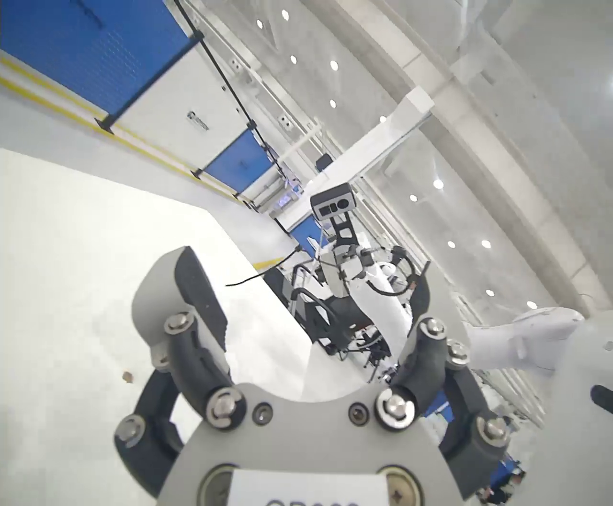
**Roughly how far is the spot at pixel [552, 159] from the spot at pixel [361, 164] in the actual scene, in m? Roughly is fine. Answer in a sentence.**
The actual distance between the spot at pixel [552, 159] and the spot at pixel [361, 164] is close to 2.54 m.

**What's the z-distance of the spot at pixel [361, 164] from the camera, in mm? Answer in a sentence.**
Relative to the camera, the spot at pixel [361, 164] sits at a depth of 3791 mm.

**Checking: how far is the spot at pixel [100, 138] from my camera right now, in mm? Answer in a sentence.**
In this image, the depth of the spot at pixel [100, 138] is roughly 1729 mm.

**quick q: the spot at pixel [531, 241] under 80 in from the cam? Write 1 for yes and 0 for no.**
0

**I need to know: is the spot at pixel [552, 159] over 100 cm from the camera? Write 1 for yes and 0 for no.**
1

